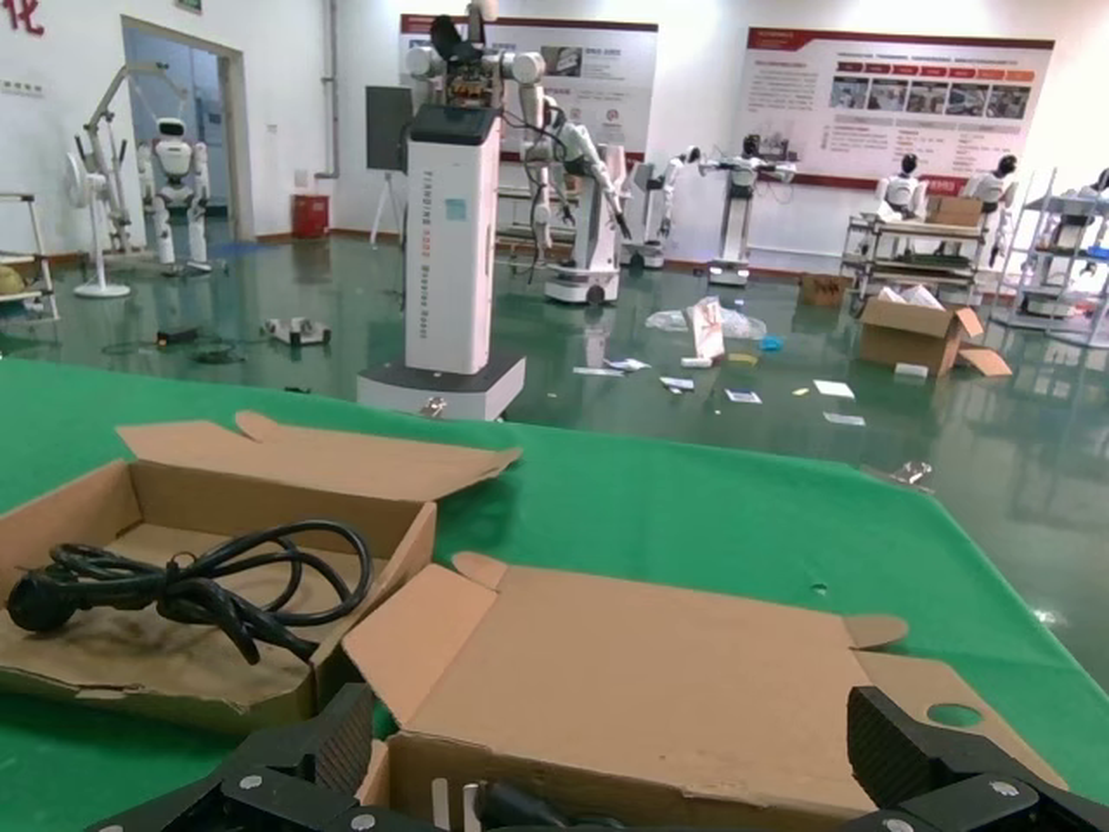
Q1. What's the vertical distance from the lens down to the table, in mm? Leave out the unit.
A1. 280

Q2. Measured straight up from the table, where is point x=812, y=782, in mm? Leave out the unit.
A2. 40

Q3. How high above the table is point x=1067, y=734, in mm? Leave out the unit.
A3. 0

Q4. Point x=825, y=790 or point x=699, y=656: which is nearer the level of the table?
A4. point x=699, y=656

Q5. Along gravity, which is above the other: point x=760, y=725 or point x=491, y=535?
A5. point x=760, y=725

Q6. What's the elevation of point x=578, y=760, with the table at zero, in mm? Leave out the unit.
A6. 49

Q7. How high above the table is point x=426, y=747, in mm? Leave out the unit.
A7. 50

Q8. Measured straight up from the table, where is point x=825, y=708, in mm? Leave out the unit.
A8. 24

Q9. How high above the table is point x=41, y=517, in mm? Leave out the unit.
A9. 44

